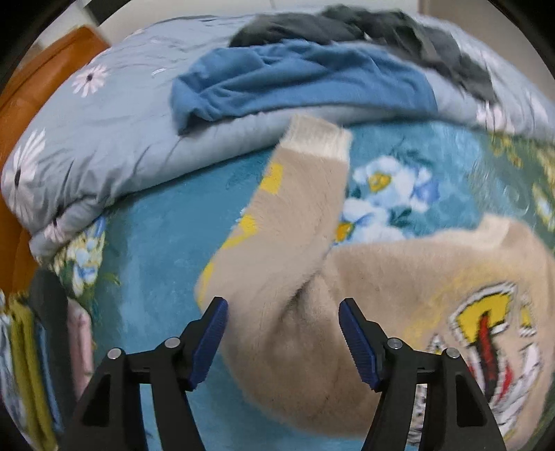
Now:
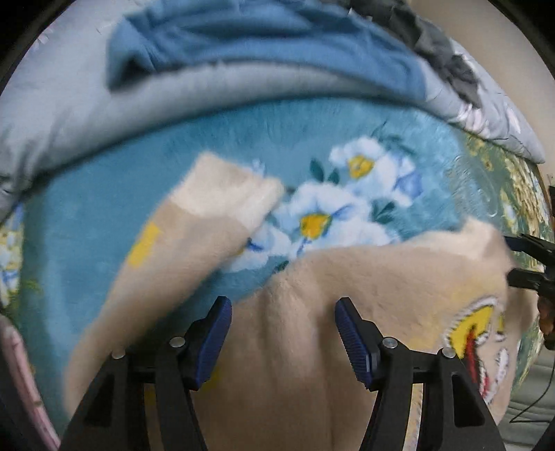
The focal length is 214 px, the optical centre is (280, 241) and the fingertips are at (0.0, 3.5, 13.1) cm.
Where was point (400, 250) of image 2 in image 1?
[404, 243]
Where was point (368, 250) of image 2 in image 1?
[378, 245]
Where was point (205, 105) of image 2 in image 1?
[255, 145]
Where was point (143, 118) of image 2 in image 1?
[208, 156]
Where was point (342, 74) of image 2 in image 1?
[356, 105]
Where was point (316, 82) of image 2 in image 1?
[337, 116]
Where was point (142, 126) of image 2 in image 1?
[208, 162]
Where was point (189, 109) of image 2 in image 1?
[242, 149]
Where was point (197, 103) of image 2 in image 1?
[248, 144]
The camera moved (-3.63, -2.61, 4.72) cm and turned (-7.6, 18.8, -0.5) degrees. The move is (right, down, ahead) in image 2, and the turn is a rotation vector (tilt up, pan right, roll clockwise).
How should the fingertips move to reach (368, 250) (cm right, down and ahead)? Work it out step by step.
In image 1: (378, 245)
Lens distortion: small
Corrected for the turn = (378, 245) rotated by (7.6, -18.8, 0.5) degrees = (302, 218)
Parallax in x = 302 - 368 = -66 px
Pixels from centre = 302 - 280 = 22 px
Depth = (focal length × move right - pixels from centre × move ahead) / parallax = (214 × (-3.63) - 22 × 4.72) / (-66) = (-776.82 - 103.84) / (-66) = -880.66 / (-66) = 13.3 cm
Right of the camera ≈ 5.9 cm
Down from the camera ≈ 0.6 cm
From the fingertips = (right, down, depth) - fingertips = (5.9, 0.6, 13.3) - (0.0, 3.5, 13.1) = (5.9, -2.9, 0.2) cm
Between the fingers? no
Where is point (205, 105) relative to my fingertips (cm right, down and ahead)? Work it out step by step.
In image 1: (255, 145)
Lens distortion: too large to triangulate
Depth by eye ≈ 15.9 cm
Right of the camera ≈ -6.9 cm
Down from the camera ≈ -12.5 cm
From the fingertips = (right, down, depth) - fingertips = (-6.9, -12.5, 15.9) - (0.0, 3.5, 13.1) = (-6.9, -16.0, 2.8) cm
Between the fingers? no
